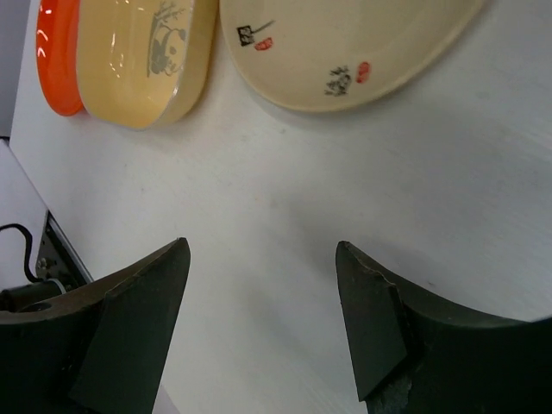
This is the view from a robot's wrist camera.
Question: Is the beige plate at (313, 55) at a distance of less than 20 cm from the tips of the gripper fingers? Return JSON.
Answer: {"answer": true}

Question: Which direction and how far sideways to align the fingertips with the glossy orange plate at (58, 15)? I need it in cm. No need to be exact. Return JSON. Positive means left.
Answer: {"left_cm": 22}

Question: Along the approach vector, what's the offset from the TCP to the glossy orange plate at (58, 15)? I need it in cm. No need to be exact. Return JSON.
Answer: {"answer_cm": 30}

